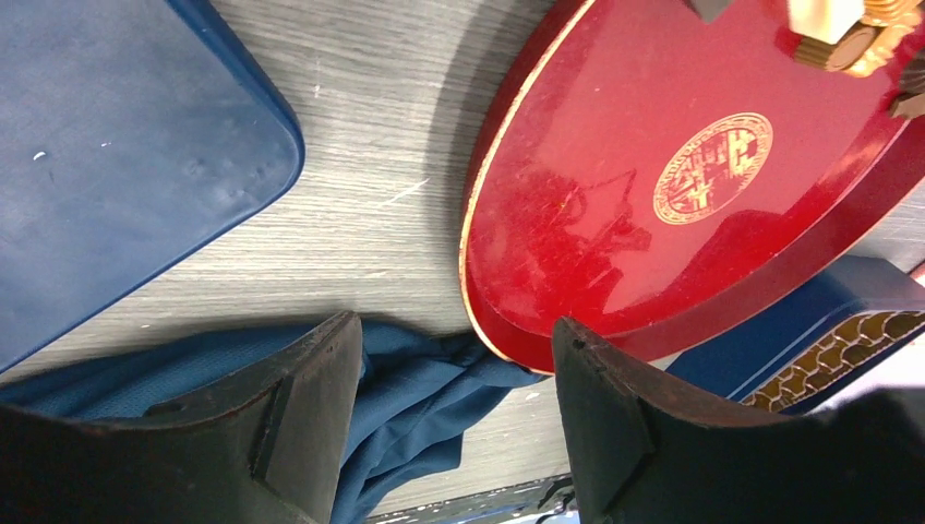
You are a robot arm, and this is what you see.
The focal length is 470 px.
Side offset from my fingertips to the blue lid at (152, 150)? (Unit: millimetres) Roughly is fine.

95 millimeters to the left.

Are my fingertips within 59 millimeters of the navy cloth at (434, 382)? True or false?

False.

